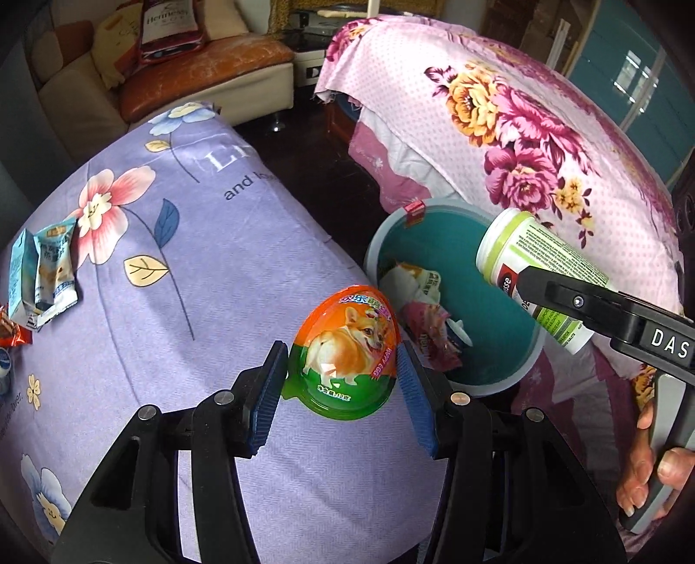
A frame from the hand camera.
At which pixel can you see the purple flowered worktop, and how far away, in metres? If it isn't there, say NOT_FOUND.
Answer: column 174, row 269, 0.186 m
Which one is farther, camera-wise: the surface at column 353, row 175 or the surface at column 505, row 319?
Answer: The surface at column 353, row 175
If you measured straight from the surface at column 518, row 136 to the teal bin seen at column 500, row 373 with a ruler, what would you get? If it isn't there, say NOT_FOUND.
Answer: 0.325 m
